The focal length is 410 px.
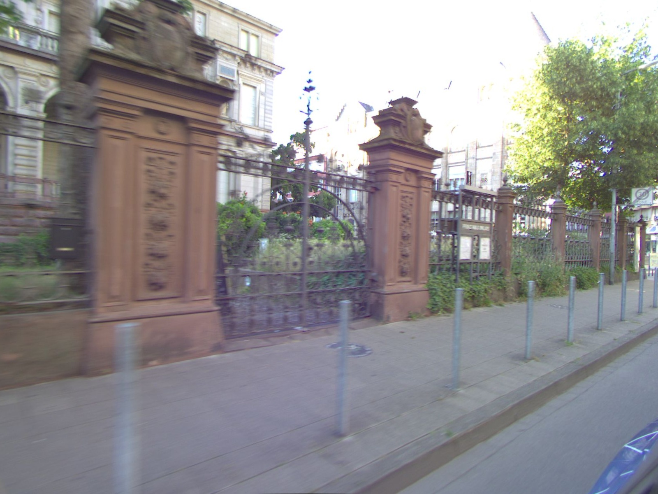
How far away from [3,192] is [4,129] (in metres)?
0.51

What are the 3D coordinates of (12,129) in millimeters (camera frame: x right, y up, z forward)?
(-2697, 968, 3348)

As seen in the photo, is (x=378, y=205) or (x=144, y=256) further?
(x=378, y=205)

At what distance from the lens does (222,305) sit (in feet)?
23.8

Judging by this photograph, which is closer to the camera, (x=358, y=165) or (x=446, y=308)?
(x=358, y=165)

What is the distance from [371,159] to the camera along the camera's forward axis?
267 inches

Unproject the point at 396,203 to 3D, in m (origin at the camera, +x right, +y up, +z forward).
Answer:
(1.10, 0.68, 6.71)

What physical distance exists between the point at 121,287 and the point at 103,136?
1378 mm

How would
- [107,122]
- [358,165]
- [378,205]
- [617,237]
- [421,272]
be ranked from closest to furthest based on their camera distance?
[107,122] < [358,165] < [378,205] < [421,272] < [617,237]

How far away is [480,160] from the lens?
1926 inches

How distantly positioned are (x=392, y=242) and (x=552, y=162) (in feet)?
39.5

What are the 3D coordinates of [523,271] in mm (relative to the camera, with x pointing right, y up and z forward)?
(4653, -564, 10039)

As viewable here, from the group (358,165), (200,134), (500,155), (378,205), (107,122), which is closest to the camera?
(107,122)

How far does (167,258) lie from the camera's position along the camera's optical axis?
4268 mm

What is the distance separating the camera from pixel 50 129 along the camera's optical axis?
3.53 metres

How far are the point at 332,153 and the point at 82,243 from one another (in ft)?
11.6

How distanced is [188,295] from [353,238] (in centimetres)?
281

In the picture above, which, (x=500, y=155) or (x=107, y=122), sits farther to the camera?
(x=500, y=155)

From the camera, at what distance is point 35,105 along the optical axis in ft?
11.4

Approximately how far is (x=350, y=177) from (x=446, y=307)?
3.22 meters

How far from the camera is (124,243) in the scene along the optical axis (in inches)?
153

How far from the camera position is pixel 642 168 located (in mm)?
13718

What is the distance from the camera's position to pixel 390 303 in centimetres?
656
